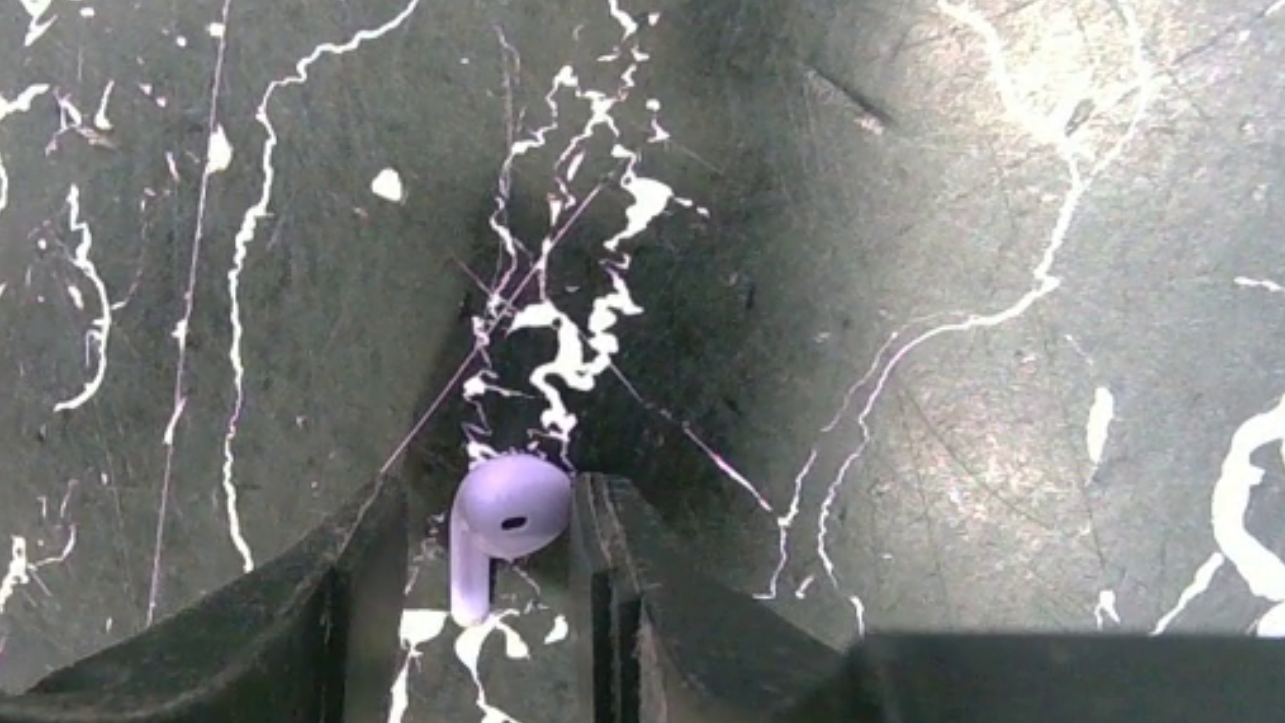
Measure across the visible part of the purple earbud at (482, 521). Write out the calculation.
Actual size ≈ 1.3 cm
Endpoints: (457, 497), (520, 556)
Size in the image = √((520 - 457)² + (556 - 497)²) = 86 px
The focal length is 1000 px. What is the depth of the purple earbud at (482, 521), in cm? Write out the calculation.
Depth = focal length × actual size / size in the image = 1000 × 1.3 / 86 = 15.1 cm
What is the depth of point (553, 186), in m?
0.14
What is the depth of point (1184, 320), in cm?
12.5
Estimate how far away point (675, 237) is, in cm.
13.6
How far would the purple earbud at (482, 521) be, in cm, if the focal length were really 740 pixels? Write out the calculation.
Depth = focal length × actual size / size in the image = 740 × 1.3 / 86 = 11.2 cm
